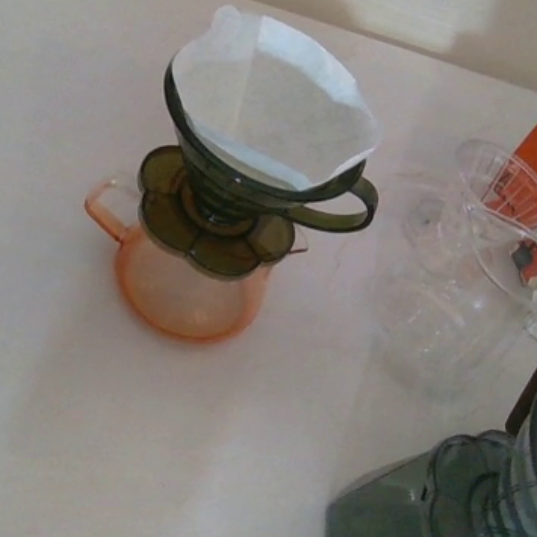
**Question:** How far off are the gripper fingertips from the white paper coffee filter at 270,102? Tell me briefly.
**Answer:** My estimate: 24.0 cm.

